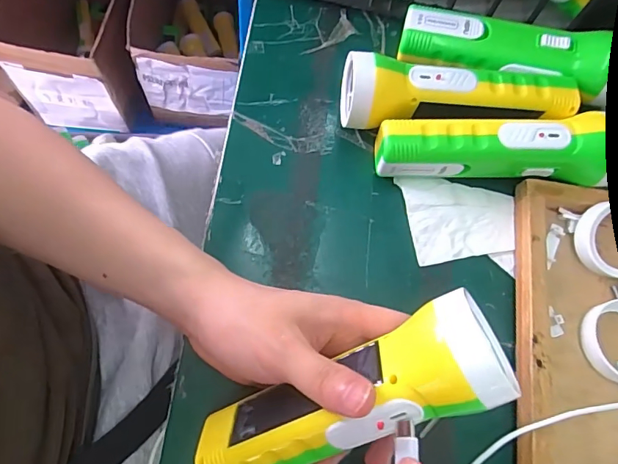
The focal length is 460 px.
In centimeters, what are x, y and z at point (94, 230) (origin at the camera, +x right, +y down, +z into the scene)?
(-12.6, -0.1, 26.7)

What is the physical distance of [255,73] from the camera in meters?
0.367

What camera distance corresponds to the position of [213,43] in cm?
110.6

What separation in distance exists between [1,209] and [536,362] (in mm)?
335

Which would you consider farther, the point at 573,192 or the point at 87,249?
the point at 573,192

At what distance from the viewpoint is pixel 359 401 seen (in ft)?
0.637

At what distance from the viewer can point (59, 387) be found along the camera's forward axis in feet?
1.027

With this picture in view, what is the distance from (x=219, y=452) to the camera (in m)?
0.237

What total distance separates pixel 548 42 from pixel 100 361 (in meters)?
0.426

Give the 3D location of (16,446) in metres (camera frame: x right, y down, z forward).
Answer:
(-0.174, 0.127, 0.271)

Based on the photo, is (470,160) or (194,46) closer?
(470,160)

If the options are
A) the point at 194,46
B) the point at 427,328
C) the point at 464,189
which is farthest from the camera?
the point at 194,46

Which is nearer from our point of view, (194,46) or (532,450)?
(532,450)

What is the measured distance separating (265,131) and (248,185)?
0.046m

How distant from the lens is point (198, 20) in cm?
113.7

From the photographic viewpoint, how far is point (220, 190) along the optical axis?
0.333m

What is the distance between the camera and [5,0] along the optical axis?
3.543ft

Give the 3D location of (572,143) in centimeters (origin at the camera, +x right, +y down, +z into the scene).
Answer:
(17.7, -5.9, 30.6)

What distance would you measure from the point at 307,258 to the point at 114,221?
5.01 inches

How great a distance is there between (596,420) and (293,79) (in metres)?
0.319

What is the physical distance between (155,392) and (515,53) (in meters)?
0.369

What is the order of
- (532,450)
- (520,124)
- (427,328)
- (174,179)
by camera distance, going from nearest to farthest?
(427,328)
(532,450)
(520,124)
(174,179)

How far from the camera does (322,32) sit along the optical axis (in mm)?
380
